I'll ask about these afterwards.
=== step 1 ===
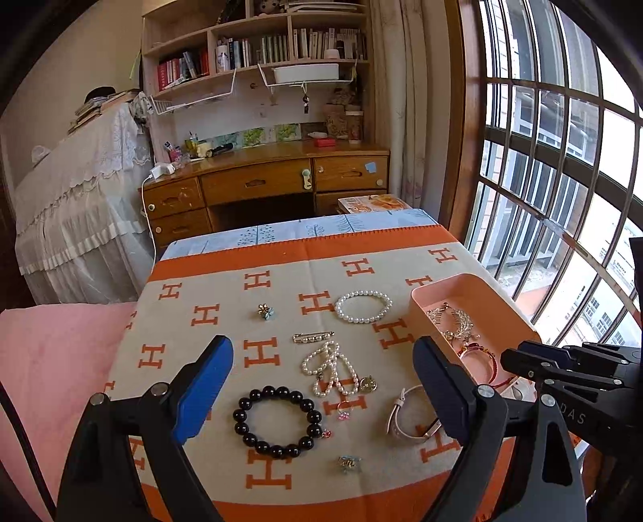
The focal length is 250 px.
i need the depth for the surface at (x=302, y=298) 37.1 cm
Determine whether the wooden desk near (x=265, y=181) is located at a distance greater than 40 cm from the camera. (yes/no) yes
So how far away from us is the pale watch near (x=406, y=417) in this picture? 21.7 cm
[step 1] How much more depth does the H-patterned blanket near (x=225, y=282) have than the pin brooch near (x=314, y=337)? 10.5 cm
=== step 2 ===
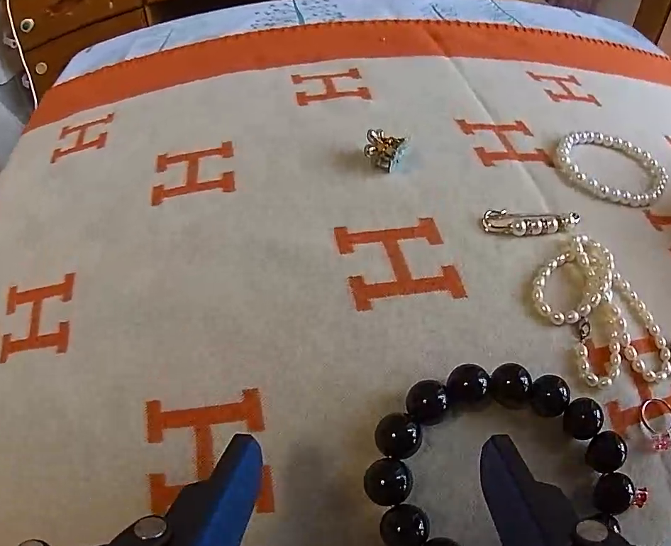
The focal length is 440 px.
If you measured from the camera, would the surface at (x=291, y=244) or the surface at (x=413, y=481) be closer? the surface at (x=413, y=481)
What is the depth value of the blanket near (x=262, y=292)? 17.6 cm
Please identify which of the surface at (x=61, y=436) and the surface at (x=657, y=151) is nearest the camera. the surface at (x=61, y=436)
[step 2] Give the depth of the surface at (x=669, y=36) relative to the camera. 58.6 cm
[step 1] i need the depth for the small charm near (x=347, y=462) 18.2 cm
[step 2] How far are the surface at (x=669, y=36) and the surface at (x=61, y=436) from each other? 104.4 cm
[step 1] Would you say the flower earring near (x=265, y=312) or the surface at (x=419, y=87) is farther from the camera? the surface at (x=419, y=87)
